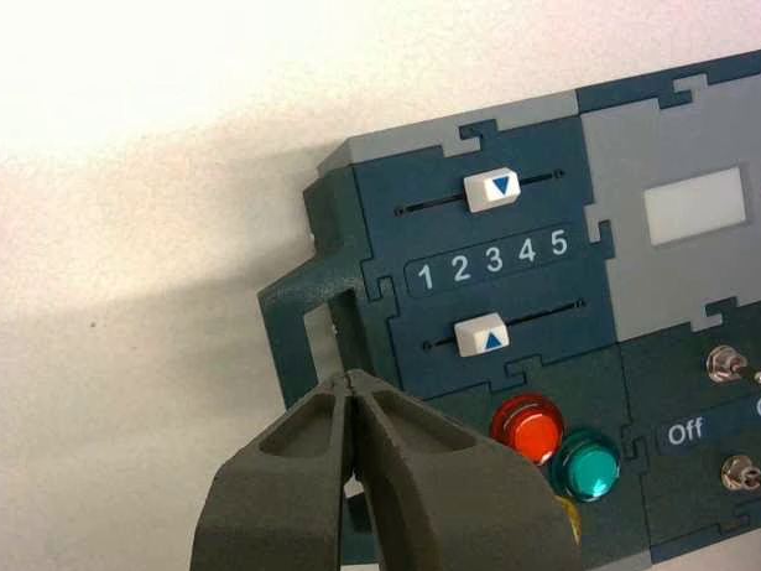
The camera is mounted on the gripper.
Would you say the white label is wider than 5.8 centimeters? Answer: No
